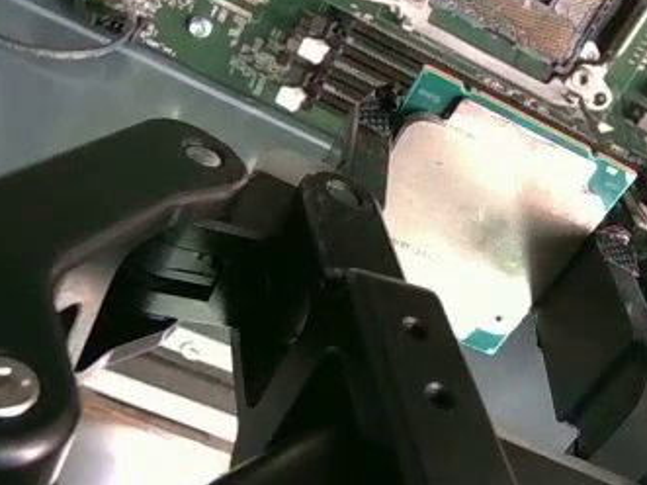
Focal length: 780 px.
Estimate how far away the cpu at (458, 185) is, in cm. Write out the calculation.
True size ≈ 4.2 cm
Opposite edges: (397, 135), (559, 267)
Size in pixels = √((559 - 397)² + (267 - 135)²) = 209 px
Depth = focal length × true size / size in pixels = 780 × 4.2 / 209 = 15.7 cm
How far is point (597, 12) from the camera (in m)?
0.28
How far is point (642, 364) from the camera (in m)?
0.13
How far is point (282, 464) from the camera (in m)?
0.07
